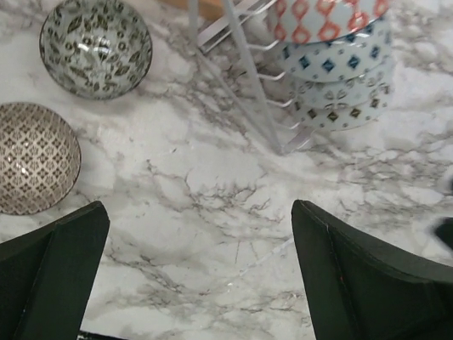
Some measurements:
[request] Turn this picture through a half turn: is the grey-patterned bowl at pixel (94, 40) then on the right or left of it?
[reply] right
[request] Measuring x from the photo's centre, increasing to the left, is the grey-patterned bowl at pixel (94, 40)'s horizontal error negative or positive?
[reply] positive
